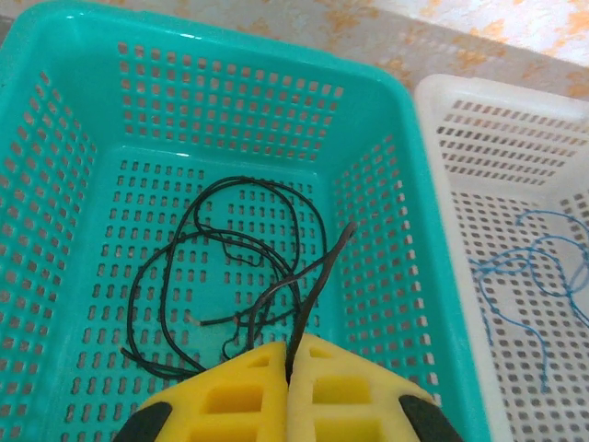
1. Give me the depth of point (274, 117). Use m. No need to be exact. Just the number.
0.30
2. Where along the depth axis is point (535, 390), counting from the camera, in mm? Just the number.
305
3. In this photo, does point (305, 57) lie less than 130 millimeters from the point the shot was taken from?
No
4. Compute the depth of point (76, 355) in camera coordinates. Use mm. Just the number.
230
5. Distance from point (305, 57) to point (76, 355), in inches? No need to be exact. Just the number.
10
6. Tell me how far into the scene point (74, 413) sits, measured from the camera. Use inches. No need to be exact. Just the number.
9
